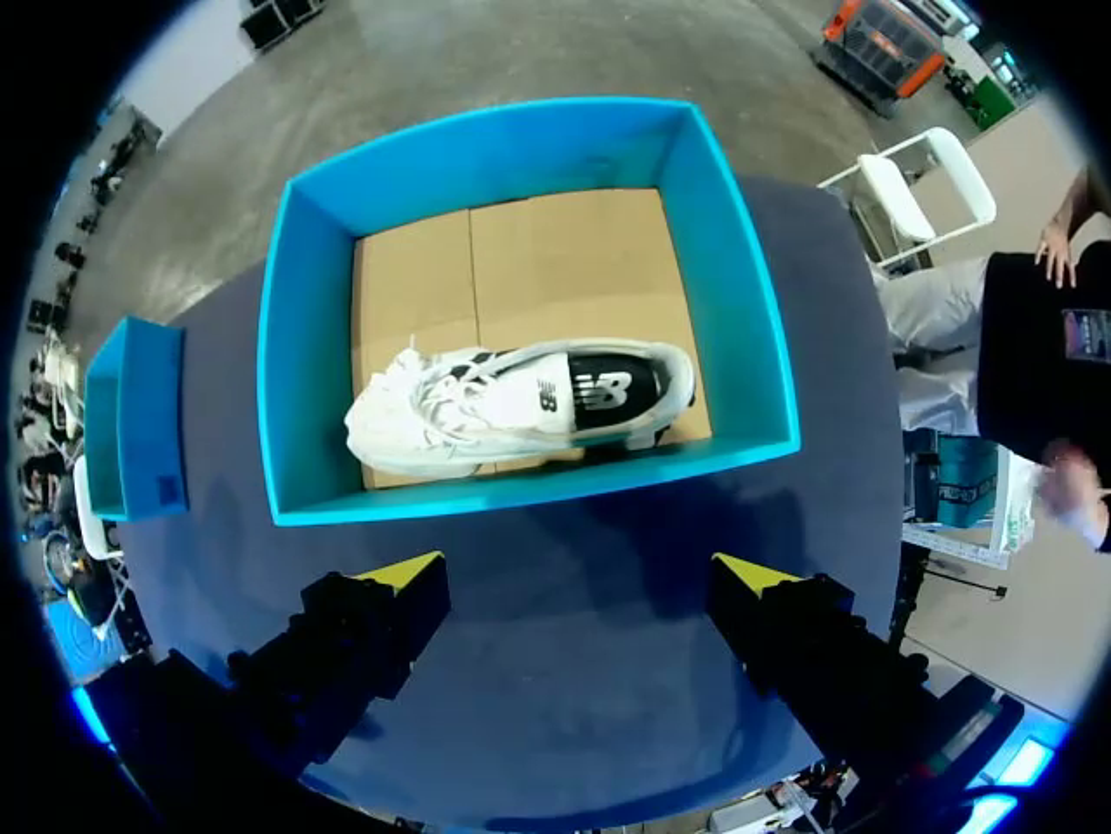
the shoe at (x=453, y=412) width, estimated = 72 millimetres.
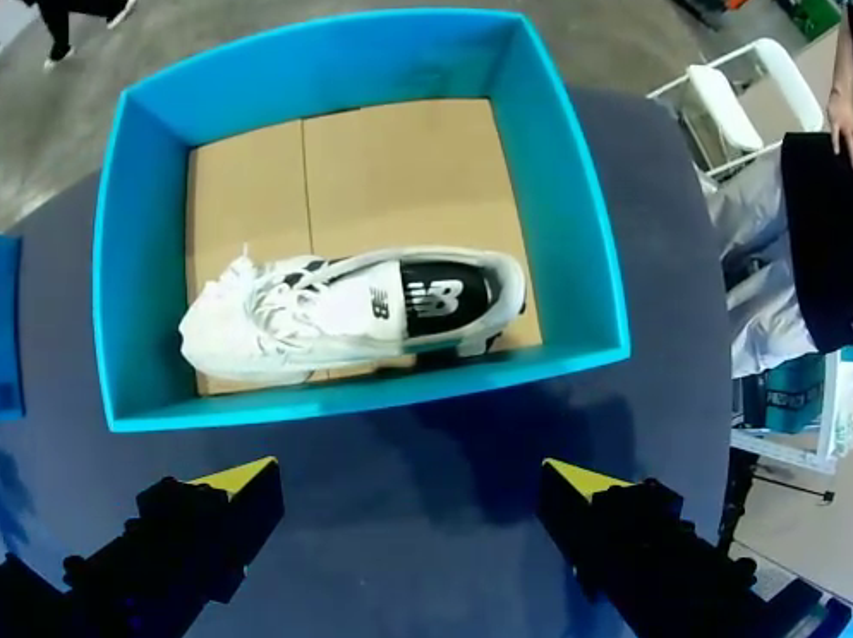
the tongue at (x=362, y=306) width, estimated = 58 millimetres.
